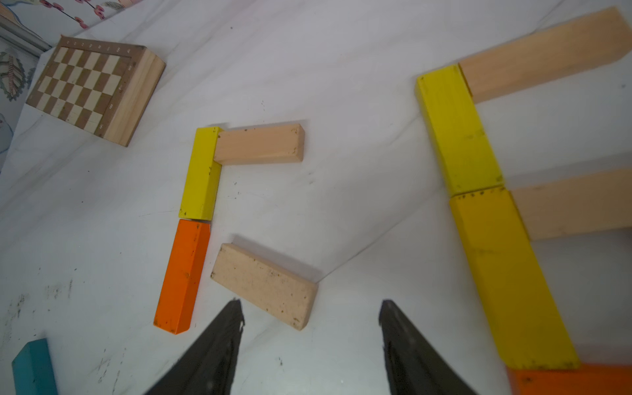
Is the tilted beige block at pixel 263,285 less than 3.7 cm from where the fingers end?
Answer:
Nope.
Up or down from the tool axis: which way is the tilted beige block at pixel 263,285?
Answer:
Down.
